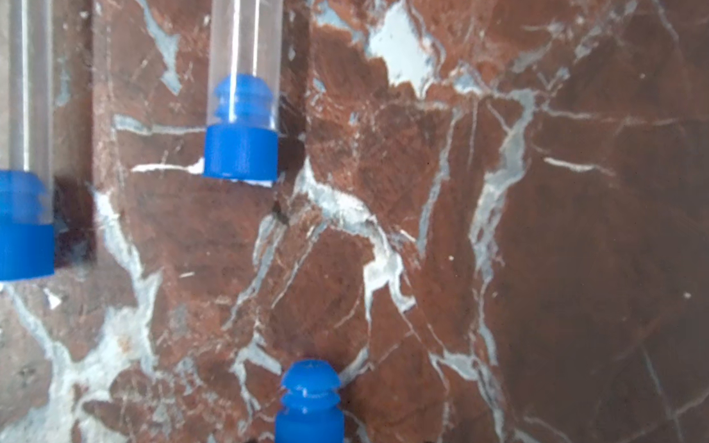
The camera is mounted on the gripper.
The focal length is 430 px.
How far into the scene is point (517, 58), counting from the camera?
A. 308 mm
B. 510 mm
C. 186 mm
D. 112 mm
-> D. 112 mm
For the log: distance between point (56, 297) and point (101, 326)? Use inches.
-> 0.5 in
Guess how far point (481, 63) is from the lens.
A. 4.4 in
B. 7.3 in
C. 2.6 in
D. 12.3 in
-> A. 4.4 in
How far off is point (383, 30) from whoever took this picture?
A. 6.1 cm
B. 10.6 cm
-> B. 10.6 cm
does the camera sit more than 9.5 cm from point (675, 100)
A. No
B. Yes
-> B. Yes
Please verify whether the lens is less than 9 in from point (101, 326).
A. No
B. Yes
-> B. Yes
